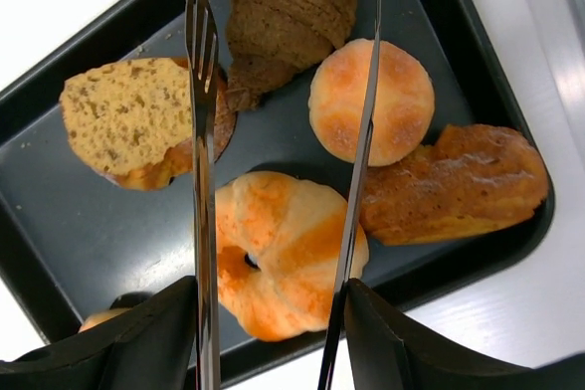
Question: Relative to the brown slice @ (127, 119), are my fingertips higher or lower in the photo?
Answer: lower

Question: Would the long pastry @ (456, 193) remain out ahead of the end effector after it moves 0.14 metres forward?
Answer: no

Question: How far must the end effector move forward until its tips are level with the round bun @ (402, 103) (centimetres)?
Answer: around 10.1 centimetres

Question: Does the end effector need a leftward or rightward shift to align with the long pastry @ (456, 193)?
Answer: right

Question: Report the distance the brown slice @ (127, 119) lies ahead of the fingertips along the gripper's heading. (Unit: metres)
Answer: around 0.125 metres

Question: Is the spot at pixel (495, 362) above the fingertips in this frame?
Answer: no

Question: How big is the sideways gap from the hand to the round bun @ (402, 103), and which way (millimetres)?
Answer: right: 66 millimetres

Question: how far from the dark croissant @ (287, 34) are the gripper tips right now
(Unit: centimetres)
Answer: around 12.9 centimetres

